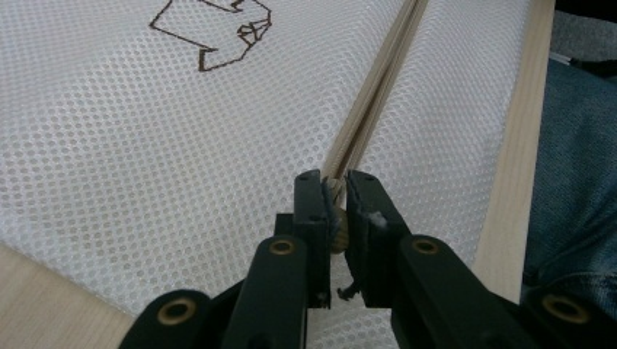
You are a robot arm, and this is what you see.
the zipper near column 379, row 80 ↔ the surface at column 317, row 166 distance: 0.068 meters
d_depth(the surface at column 542, row 19, the zipper near column 379, row 80): 0.044 meters
depth reading for the surface at column 191, row 96: 0.164 meters
camera-to-surface at column 317, row 166 distance: 0.140 meters
distant one of the surface at column 450, row 108, the surface at column 476, row 41: the surface at column 476, row 41
